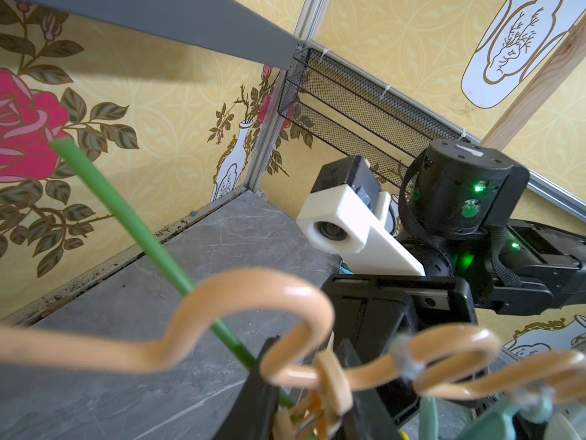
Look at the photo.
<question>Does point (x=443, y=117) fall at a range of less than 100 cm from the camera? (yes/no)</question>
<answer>Yes.</answer>
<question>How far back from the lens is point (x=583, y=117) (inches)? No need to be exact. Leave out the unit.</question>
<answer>19</answer>
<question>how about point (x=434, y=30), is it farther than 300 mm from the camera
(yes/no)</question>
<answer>Yes.</answer>
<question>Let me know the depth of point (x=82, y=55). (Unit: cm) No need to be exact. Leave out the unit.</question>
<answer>26</answer>
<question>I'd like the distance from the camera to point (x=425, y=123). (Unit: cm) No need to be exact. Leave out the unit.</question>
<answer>56</answer>
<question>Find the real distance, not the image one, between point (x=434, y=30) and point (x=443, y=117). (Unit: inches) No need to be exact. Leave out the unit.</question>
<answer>7</answer>
